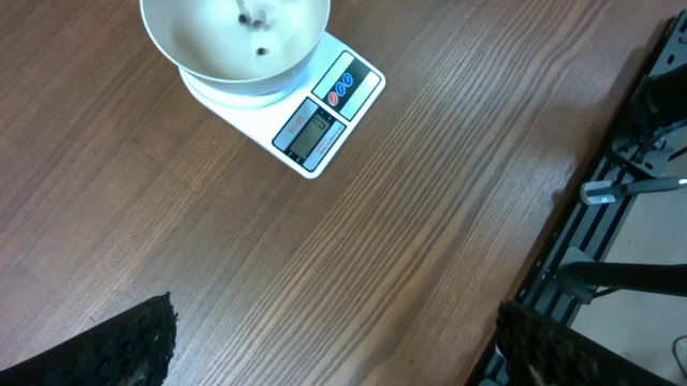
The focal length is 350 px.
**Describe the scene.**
A white kitchen scale with a pale bowl on it sits on a brown tabletop, and the bowl has a few small dark spots or pieces inside. Dark gripper fingers reach in from the bottom corners. Along the right side is a black metal frame with rods and brackets attached.

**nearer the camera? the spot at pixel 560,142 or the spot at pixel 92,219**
The spot at pixel 92,219.

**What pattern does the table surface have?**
Brown wood grain

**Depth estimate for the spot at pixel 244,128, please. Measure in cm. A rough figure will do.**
37 centimetres.

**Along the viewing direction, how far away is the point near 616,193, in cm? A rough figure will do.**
39 centimetres.

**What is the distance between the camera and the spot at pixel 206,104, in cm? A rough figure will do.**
37 centimetres.

